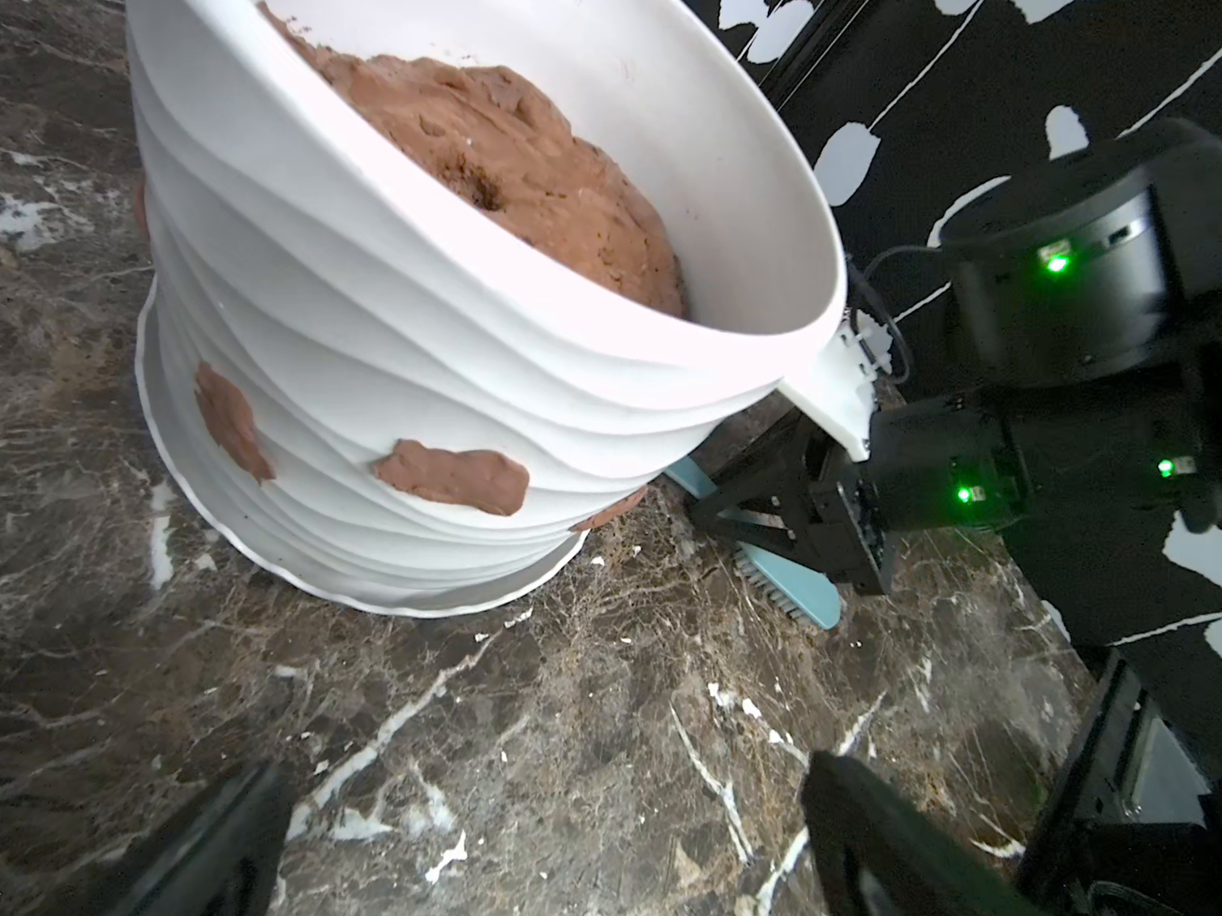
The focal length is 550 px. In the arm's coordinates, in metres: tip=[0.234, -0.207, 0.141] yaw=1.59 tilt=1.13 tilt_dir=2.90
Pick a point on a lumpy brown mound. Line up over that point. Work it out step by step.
Lumpy brown mound: pixel (473, 123)
Where the gripper would land: (366, 825)
Gap right in the picture ≈ -0.025 m, after correcting for the viewing angle (in raw pixels, the point is right of the landing spot)
Gap up in the picture ≈ 0.206 m
Picture right, in the arm's axes = (cos(yaw), sin(yaw)) = (cos(1.59), sin(1.59)) = (-0.019, 1.000)
Picture up, in the arm's axes = (-sin(yaw), cos(yaw)) = (-1.000, -0.019)
Move = gap right × picture right + gap up × picture up = -0.025 × (-0.019, 1.000) + 0.206 × (-1.000, -0.019) = (-0.206, -0.029) m
Goal = tip + move = (0.234, -0.207) + (-0.206, -0.029) = (0.028, -0.236) m
Distance to move = √((-0.206)² + (-0.029)²) = 0.208 m
Lined up already (within 0.02 m)? 0.208 ≥ 0.02, so no
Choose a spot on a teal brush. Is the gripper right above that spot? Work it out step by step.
Teal brush: pixel (803, 592)
Where the gripper would land: (366, 825)
Gap right in the picture ≈ 0.249 m
Gap up in the picture ≈ 0.122 m
Picture right, in the arm's axes = (cos(yaw), sin(yaw)) = (cos(1.59), sin(1.59)) = (-0.019, 1.000)
Picture up, in the arm's axes = (-sin(yaw), cos(yaw)) = (-1.000, -0.019)
Move = gap right × picture right + gap up × picture up = 0.249 × (-0.019, 1.000) + 0.122 × (-1.000, -0.019) = (-0.127, 0.247) m
Goal = tip + move = (0.234, -0.207) + (-0.127, 0.247) = (0.107, 0.040) m
Distance to move = √((-0.127)² + 0.247²) = 0.278 m
Lined up (within 0.02 m)? 0.278 ≥ 0.02, so no
